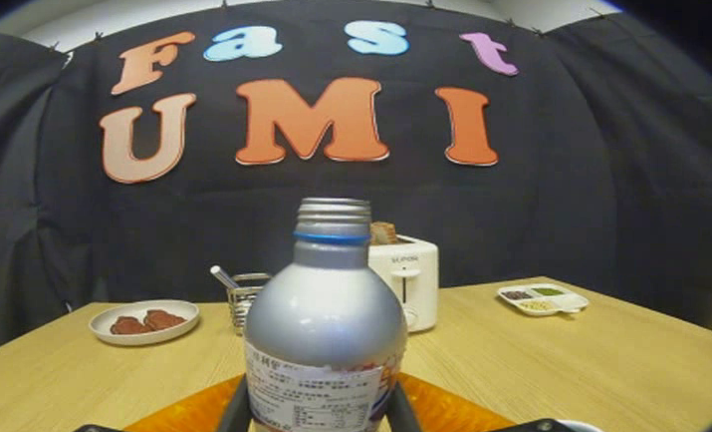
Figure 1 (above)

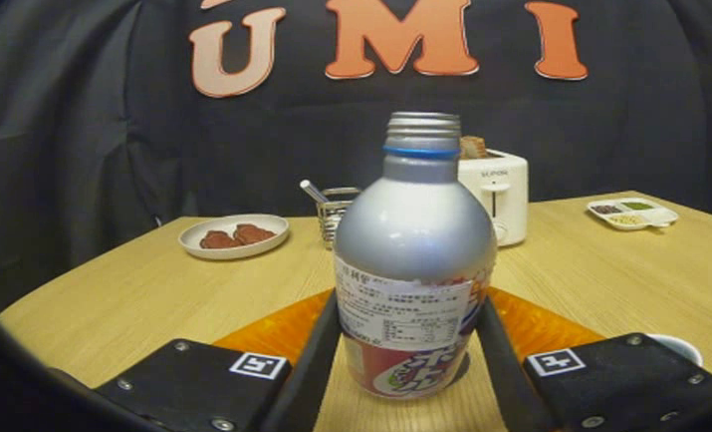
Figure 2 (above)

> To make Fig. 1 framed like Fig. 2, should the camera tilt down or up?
down
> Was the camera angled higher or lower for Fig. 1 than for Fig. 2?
higher
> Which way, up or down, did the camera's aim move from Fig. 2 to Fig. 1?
up
